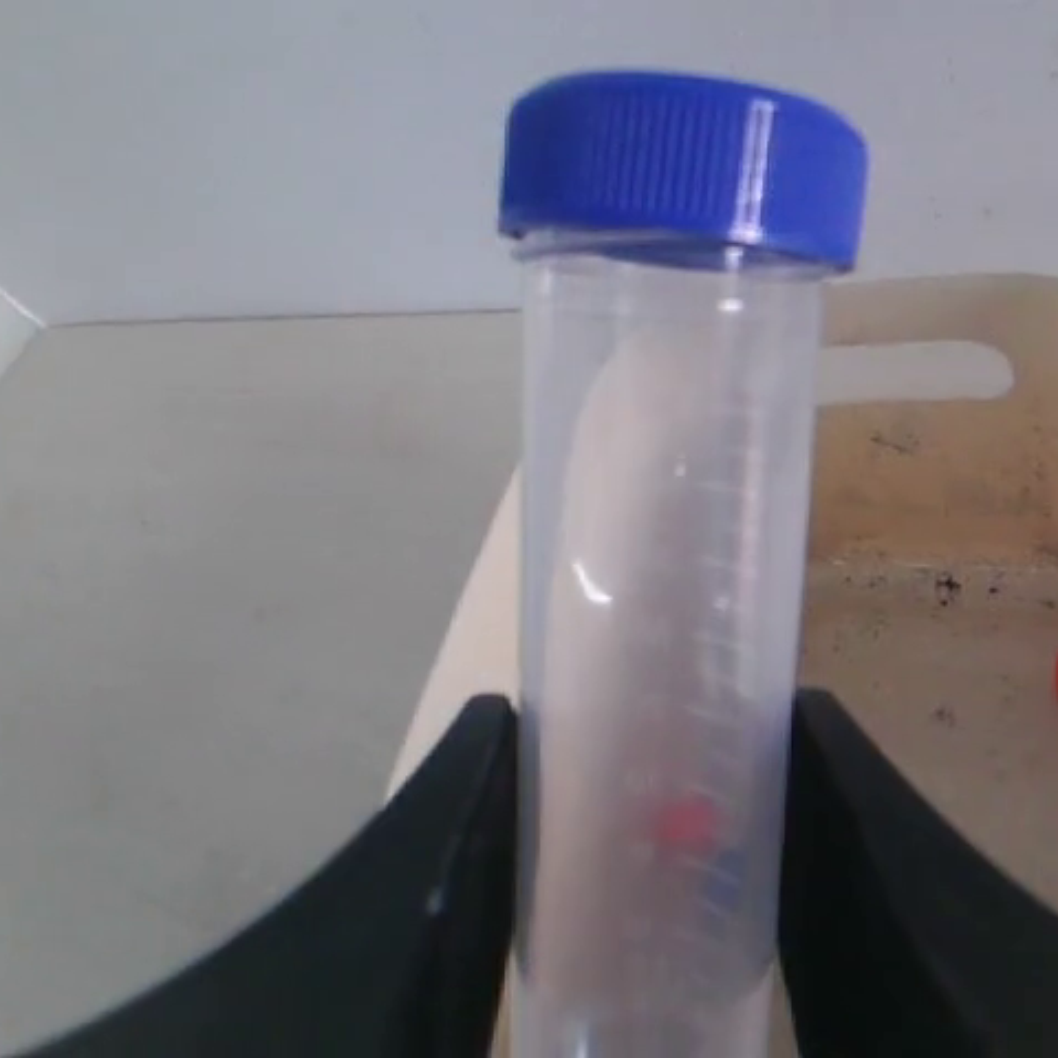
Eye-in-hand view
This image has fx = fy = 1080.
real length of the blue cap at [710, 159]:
3 centimetres.
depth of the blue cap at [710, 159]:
9 centimetres.
